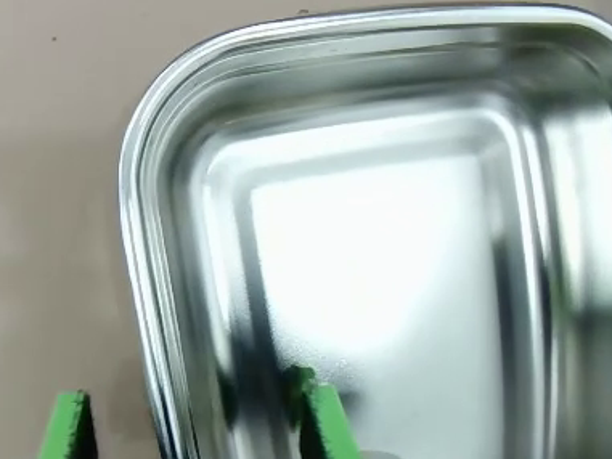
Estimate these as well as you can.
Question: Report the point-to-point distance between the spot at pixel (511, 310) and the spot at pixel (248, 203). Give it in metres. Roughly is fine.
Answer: 0.09

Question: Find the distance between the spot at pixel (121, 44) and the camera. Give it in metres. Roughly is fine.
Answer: 0.15

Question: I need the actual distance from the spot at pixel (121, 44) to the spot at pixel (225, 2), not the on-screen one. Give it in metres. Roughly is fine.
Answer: 0.03

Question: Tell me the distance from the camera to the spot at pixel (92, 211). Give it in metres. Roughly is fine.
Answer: 0.16

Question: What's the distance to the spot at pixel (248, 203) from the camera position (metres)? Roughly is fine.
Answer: 0.16

